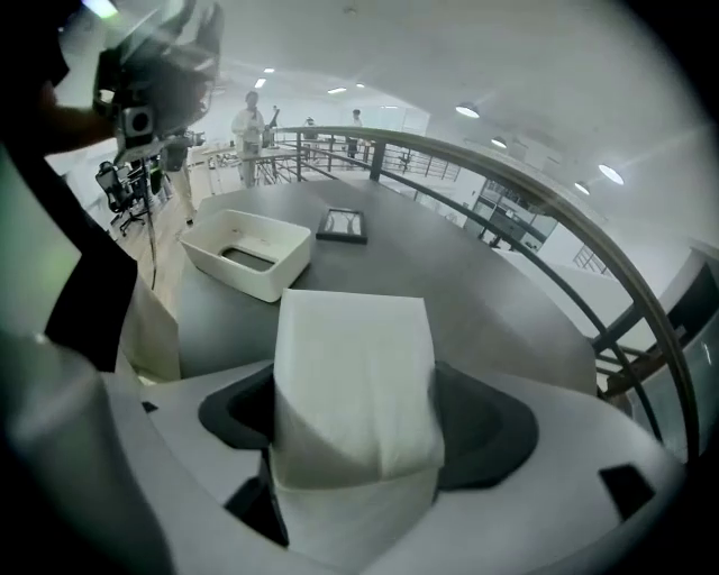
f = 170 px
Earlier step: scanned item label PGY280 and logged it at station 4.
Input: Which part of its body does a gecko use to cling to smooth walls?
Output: A gecko clings to smooth walls with its toe pads, which are covered in tiny hairs.
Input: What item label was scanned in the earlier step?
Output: The label was PGY280.
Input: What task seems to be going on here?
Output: A gripper seems to be handling a white block-shaped object at a table, perhaps to move it somewhere.
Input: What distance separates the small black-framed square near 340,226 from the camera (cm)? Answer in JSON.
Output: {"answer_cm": 40.6}
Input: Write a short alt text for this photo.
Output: A wide-angle view over a grey table in a bright room with railings, with a pale object held close to the camera.
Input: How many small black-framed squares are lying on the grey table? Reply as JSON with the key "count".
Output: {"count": 1}
